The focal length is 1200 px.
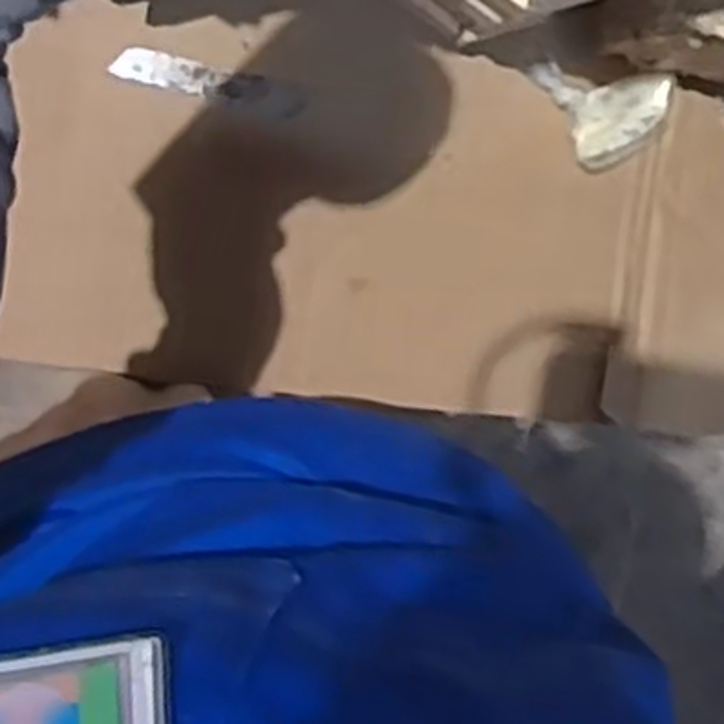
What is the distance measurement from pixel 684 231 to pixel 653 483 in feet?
2.738

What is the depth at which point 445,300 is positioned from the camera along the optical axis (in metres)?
0.638

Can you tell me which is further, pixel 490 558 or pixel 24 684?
pixel 490 558

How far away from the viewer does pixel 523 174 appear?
0.632 m

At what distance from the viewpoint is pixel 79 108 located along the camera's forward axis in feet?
2.124

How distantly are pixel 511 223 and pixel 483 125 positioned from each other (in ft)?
0.177

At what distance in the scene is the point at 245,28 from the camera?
2.013 ft

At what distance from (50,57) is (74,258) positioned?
0.119 m

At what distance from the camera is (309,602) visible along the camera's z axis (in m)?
0.329

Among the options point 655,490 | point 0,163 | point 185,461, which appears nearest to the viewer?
point 0,163

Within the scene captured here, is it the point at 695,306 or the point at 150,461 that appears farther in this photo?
the point at 695,306

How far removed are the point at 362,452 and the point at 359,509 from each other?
0.177 ft

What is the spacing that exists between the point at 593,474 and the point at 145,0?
951 millimetres

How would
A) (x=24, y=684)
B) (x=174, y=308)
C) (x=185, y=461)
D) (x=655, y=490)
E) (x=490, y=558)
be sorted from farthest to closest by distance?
(x=655, y=490) > (x=174, y=308) > (x=185, y=461) > (x=490, y=558) > (x=24, y=684)

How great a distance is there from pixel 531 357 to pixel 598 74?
0.153 metres

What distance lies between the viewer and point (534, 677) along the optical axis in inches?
12.62

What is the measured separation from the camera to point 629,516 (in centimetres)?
143.2

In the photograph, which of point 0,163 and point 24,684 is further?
point 0,163

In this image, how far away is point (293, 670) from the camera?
0.292 metres

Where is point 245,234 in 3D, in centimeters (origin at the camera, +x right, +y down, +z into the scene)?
(-6.0, -6.6, 61.8)

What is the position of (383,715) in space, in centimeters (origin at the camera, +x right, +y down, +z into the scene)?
(0.5, 8.3, 28.6)

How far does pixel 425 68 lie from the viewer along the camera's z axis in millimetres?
622

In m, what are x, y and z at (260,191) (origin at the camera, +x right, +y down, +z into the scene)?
(-0.052, -0.089, 0.618)
